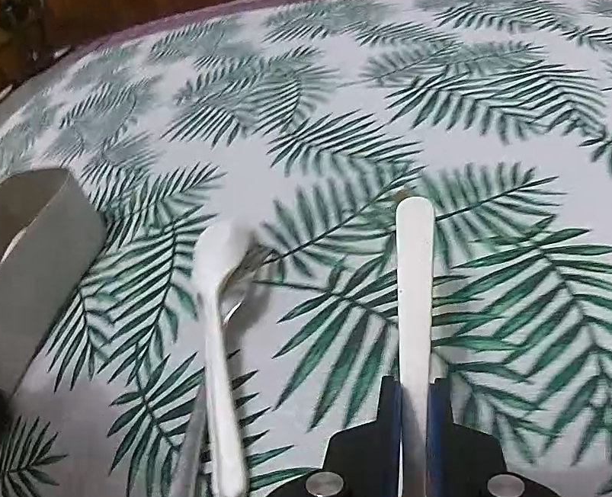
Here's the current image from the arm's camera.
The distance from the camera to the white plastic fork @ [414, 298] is 13.7 cm.
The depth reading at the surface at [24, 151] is 53.4 cm.
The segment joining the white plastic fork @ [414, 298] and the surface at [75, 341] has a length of 20.1 cm.
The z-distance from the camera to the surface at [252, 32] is 56.7 cm.
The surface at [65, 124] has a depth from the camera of 54.0 cm.
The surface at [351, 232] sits 24.1 cm from the camera.
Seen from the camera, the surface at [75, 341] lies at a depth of 24.4 cm.
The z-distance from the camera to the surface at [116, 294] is 26.2 cm.
